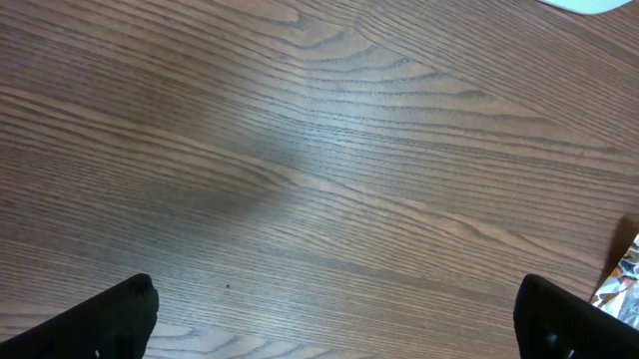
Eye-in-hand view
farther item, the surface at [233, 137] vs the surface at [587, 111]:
The surface at [587, 111].
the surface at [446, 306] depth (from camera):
339 mm.
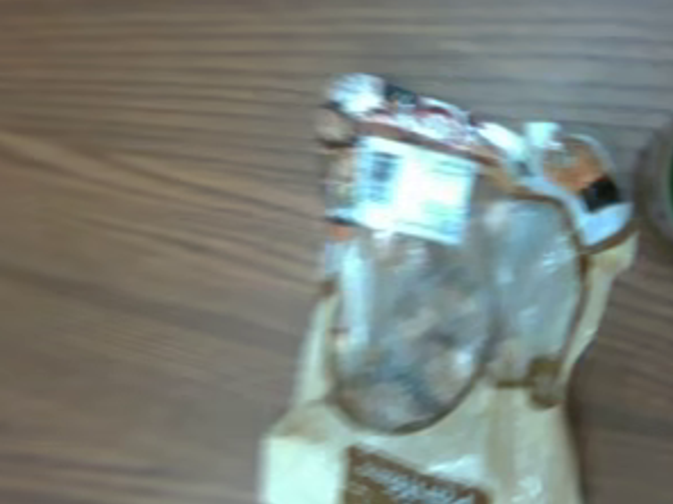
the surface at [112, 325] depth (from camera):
397 mm.
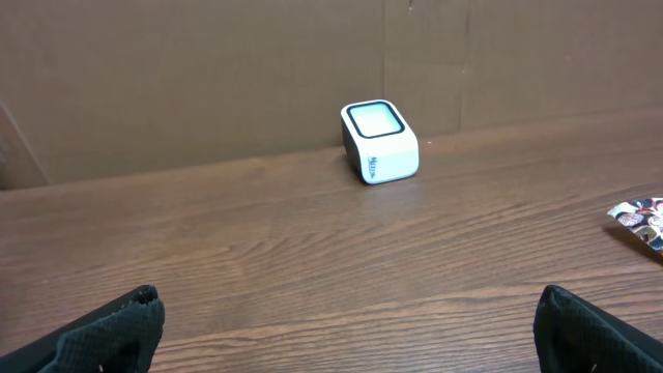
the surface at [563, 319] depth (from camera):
81 mm.
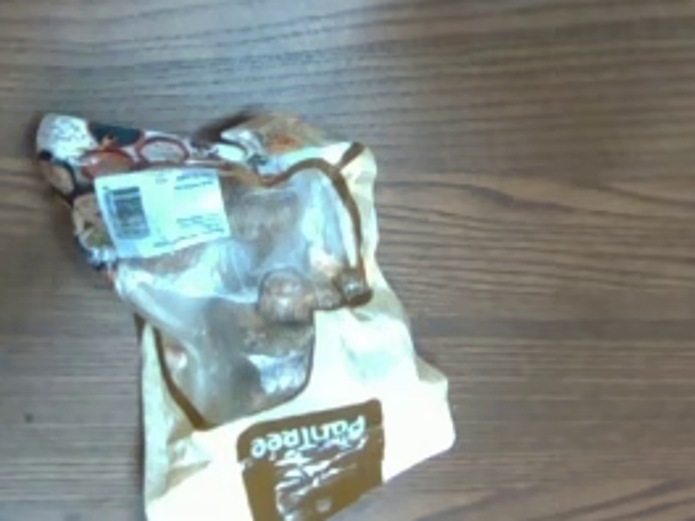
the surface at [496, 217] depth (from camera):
434 mm.
